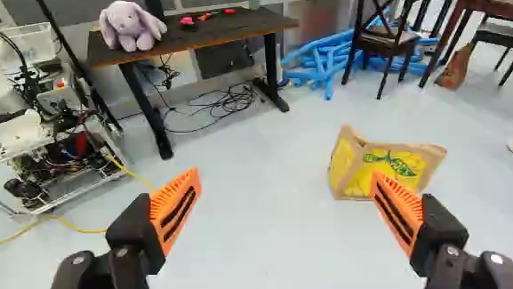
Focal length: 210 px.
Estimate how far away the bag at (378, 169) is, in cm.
100.8
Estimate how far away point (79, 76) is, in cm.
103.8
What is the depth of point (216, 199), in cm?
111.2
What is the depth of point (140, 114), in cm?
166.2
